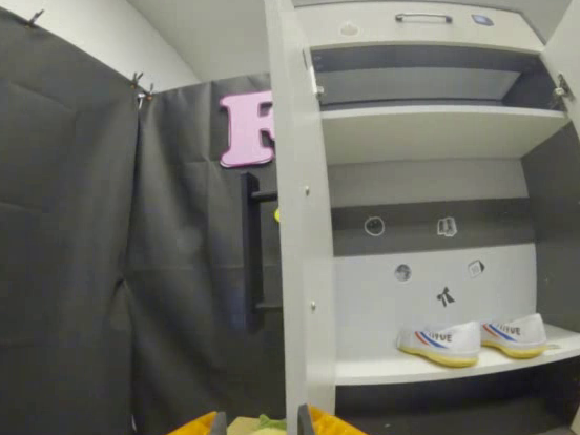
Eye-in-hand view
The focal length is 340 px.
Q1. Distance between the shoe cabinet seen at (429, 28) and pixel (3, 237) please
(A) 162 centimeters
(B) 108 centimeters
A1. B

Q2. Tell me how far into the scene pixel (492, 294) sits, measured from the camera.
(A) 41 centimeters
(B) 69 centimeters
(C) 116 centimeters
(D) 194 centimeters
A2. B

Q3. how far away is the shoe cabinet seen at (429, 28) from the camera in this shot
(A) 52 centimeters
(B) 74 centimeters
A3. A

Q4. From this vantage point, how far off is pixel (129, 177)?
(A) 113 centimeters
(B) 72 centimeters
A4. A

Q5. Say how far pixel (218, 295) is from pixel (349, 281).
(A) 48 centimeters
(B) 74 centimeters
A5. A

Q6. Any idea how far pixel (492, 294) is from pixel (212, 47)?
(A) 292 centimeters
(B) 630 centimeters
A6. A

Q7. What is the true 3D distance from pixel (129, 177) to pixel (299, 287)?
(A) 219 centimeters
(B) 110 centimeters
(C) 434 centimeters
A7. B

